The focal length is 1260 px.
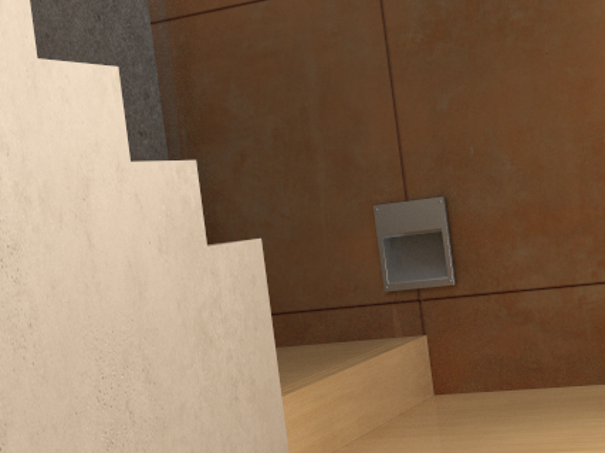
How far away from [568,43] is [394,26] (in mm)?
525

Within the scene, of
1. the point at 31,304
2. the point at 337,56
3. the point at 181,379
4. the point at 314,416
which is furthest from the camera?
the point at 337,56

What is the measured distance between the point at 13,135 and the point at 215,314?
2.28ft

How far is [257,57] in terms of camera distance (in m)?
3.92

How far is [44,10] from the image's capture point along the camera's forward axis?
11.6ft

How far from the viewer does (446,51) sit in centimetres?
366

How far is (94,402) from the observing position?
218cm

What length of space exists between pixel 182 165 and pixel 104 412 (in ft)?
1.88

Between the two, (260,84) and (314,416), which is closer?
(314,416)

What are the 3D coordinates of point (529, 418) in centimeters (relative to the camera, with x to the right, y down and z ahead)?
(57, 48, 316)

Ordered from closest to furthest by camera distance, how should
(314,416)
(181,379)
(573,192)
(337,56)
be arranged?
(181,379) < (314,416) < (573,192) < (337,56)

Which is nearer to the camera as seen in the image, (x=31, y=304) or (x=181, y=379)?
(x=31, y=304)

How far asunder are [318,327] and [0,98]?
1987mm

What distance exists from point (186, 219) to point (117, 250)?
269 millimetres

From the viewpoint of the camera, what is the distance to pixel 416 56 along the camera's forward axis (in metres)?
3.70

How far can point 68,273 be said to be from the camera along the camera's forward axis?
2155 mm

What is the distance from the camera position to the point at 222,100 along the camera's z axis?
3.98 m

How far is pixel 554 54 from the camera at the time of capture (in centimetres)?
353

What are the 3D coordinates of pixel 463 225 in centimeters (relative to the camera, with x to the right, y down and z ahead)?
(47, 0, 367)

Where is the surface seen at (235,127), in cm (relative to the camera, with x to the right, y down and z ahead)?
(-21, -31, 396)

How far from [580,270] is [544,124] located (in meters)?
0.42

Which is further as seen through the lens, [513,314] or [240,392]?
[513,314]

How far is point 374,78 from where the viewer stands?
376 centimetres
